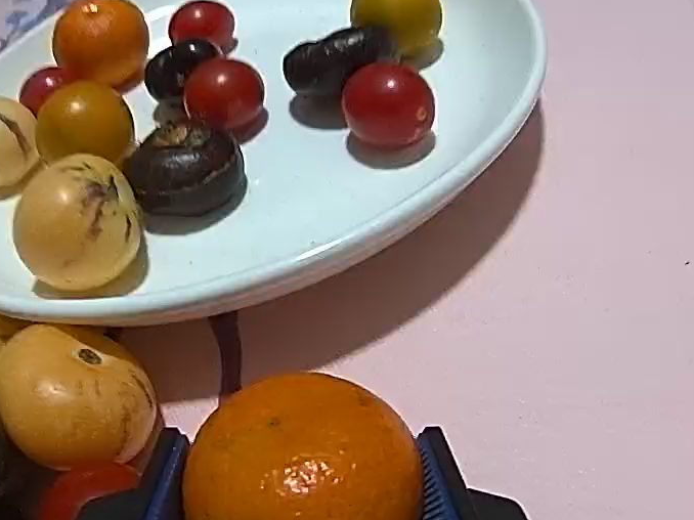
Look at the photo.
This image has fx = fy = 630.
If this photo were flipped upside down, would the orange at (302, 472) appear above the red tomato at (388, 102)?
yes
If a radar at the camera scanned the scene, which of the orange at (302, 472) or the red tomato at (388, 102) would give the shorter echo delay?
the orange
